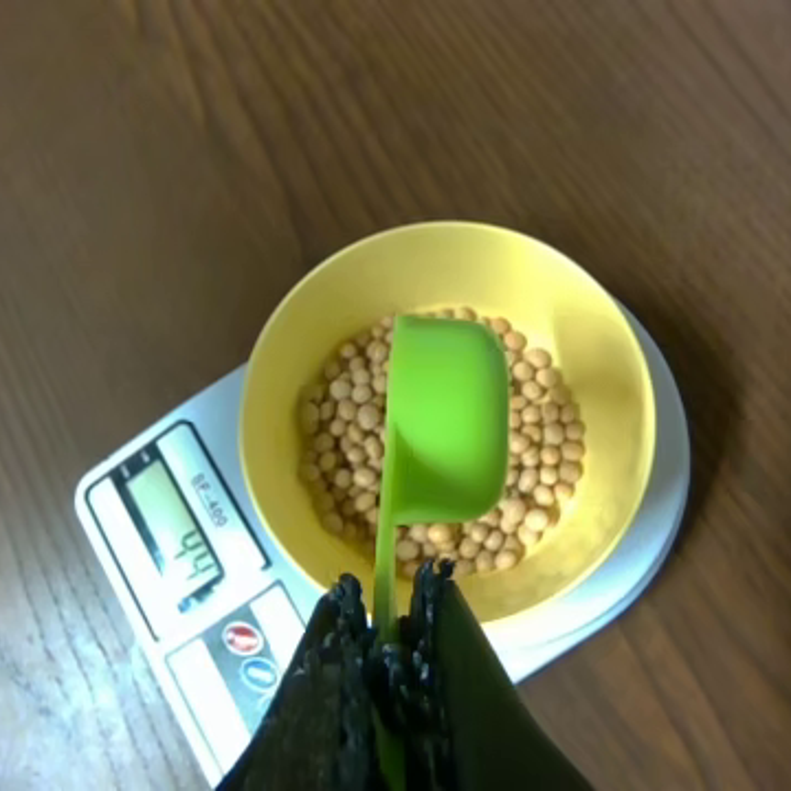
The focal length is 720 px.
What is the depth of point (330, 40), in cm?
33.6
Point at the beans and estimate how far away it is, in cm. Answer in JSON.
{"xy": [341, 418], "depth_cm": 23.7}
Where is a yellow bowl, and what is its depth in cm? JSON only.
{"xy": [607, 376], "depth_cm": 21.5}
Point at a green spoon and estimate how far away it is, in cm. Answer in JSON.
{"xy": [447, 418], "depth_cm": 12.3}
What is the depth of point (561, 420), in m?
0.236
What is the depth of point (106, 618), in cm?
28.8
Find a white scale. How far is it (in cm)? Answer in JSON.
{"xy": [201, 638], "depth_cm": 26.3}
